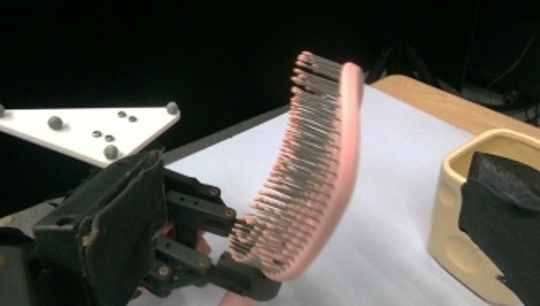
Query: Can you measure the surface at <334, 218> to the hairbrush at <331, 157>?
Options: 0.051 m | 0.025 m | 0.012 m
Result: 0.025 m
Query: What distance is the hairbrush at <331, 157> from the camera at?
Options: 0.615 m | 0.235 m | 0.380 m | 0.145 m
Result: 0.145 m
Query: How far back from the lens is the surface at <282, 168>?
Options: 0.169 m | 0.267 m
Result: 0.169 m
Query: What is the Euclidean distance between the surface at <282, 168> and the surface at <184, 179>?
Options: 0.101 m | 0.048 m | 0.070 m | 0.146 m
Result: 0.101 m
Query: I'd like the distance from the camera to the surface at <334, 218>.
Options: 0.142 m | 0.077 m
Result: 0.142 m
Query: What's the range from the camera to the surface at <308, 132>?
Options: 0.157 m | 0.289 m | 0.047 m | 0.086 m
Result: 0.157 m
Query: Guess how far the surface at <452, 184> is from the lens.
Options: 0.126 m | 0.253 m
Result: 0.253 m
